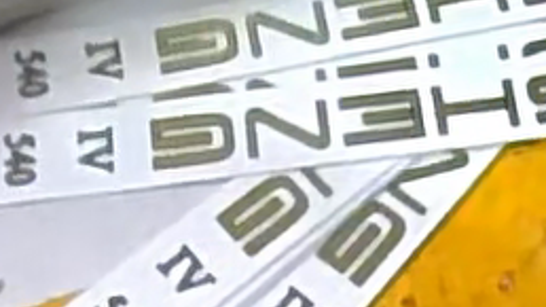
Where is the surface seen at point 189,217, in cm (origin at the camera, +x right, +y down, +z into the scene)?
(-1.7, 1.3, 26.8)

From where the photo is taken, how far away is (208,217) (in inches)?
10.56

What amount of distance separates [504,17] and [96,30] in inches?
3.51

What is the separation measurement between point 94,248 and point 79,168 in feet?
0.060

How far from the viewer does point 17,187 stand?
27.4cm

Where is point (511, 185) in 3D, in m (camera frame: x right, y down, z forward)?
(0.049, 0.007, 0.268)

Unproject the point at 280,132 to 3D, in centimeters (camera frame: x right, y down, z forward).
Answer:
(0.2, -0.4, 27.5)

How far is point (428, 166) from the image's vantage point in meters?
0.270

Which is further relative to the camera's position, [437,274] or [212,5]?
[212,5]

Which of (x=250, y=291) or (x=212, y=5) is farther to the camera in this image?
(x=212, y=5)

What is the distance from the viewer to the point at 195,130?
278 mm

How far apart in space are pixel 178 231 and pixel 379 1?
2.69 inches

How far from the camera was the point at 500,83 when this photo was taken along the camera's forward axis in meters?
0.277

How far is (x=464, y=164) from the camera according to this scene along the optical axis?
10.62 inches

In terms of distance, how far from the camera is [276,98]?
0.279m

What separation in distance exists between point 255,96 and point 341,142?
22 mm

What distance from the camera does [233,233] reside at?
26.6 centimetres

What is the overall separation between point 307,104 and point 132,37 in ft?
0.138

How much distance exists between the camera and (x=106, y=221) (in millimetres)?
270

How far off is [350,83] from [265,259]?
0.043 meters
